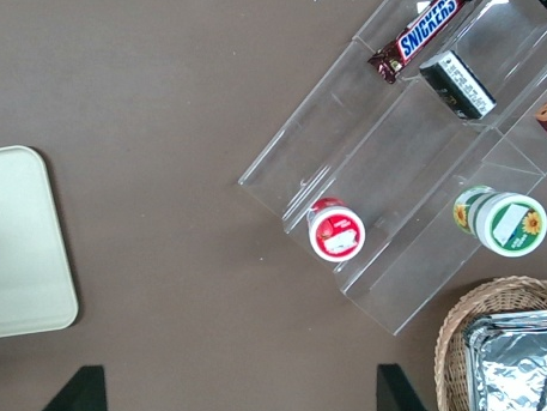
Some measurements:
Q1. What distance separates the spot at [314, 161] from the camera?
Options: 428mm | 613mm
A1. 613mm

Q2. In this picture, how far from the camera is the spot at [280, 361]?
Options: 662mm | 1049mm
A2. 662mm

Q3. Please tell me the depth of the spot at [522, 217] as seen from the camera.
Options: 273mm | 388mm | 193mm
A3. 388mm

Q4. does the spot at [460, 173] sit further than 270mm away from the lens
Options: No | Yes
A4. Yes

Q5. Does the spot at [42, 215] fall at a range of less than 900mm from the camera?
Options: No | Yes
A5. Yes

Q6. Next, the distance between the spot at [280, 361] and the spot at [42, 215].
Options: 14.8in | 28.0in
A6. 14.8in

